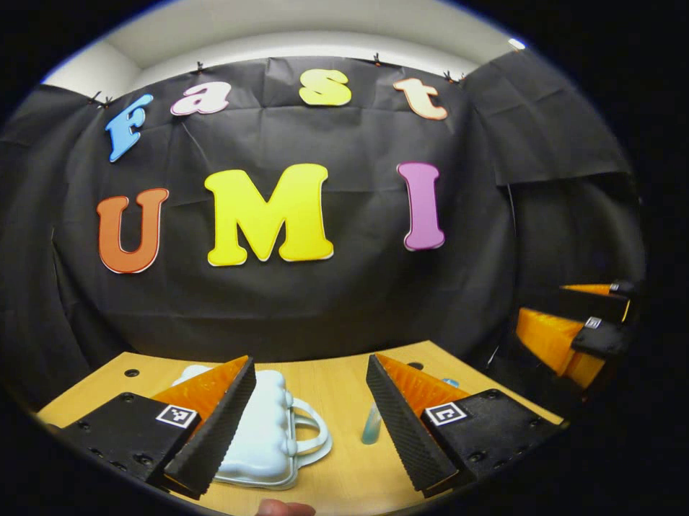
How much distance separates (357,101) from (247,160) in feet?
1.40

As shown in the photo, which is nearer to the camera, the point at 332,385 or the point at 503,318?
the point at 332,385

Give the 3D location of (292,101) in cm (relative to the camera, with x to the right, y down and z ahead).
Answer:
(-13.8, -54.7, 52.9)

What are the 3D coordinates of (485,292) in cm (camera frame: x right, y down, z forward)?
(49.0, 13.0, 67.5)

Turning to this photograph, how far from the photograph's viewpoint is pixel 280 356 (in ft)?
1.83

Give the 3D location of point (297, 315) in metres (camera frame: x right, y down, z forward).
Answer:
(-0.118, 0.169, 0.563)

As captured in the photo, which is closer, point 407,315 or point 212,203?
point 212,203

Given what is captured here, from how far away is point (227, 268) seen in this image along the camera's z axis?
0.51 metres

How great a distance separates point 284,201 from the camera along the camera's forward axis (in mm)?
540

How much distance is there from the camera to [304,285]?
1.849ft

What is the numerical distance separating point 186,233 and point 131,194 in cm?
25.9

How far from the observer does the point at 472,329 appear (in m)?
0.71

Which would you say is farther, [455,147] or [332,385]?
[455,147]

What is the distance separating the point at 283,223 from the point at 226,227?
0.14 meters

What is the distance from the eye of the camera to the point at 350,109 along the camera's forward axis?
578 mm

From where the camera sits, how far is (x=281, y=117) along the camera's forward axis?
527 mm

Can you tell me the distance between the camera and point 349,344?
23.81 inches

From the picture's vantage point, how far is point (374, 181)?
0.60 metres

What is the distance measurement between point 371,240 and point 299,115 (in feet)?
1.53

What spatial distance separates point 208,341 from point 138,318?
244 millimetres

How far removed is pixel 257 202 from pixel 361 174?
0.29 m
